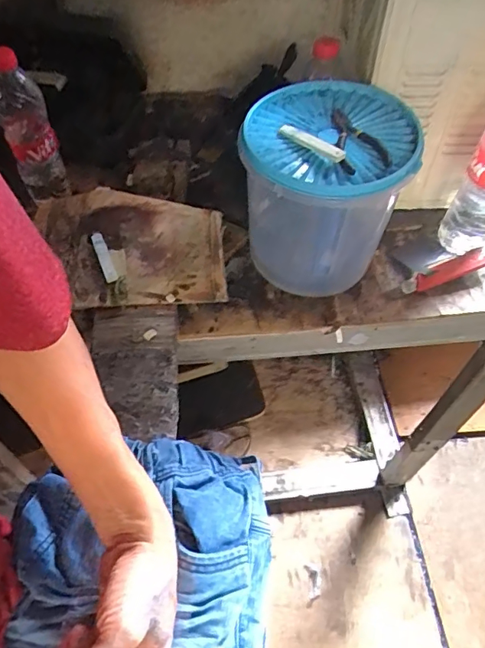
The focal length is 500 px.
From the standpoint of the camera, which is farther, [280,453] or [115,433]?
[280,453]

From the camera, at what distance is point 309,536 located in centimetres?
127.7

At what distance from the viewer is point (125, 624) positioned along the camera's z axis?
1.047 feet

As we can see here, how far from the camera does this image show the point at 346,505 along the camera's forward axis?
4.296 feet

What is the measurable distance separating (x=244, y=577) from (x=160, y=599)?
0.106 m

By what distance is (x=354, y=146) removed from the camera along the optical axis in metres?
0.547

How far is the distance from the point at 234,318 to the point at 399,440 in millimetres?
933

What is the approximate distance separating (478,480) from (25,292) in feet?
4.599

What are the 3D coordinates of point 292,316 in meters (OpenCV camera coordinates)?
(0.065, -0.009, 0.647)

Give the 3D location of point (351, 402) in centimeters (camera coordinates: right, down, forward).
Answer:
(32.0, 23.0, 146.1)

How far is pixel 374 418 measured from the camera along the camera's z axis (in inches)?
55.49

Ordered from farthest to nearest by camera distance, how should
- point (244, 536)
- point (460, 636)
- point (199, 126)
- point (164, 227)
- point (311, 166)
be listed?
point (460, 636) > point (199, 126) > point (164, 227) > point (311, 166) > point (244, 536)

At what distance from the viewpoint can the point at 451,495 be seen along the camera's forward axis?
4.423ft

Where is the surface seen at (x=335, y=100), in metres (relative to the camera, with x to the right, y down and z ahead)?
(0.110, -0.263, 0.588)

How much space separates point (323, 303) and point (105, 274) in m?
0.275

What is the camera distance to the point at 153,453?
1.554 feet

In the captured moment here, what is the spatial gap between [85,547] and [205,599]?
111 mm

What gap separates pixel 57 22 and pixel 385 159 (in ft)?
1.984

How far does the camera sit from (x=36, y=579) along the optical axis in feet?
1.346

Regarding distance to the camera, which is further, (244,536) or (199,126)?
(199,126)

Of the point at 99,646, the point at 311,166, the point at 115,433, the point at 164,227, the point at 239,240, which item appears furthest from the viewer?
the point at 239,240

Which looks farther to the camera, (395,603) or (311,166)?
(395,603)

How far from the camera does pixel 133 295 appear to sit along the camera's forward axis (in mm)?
588
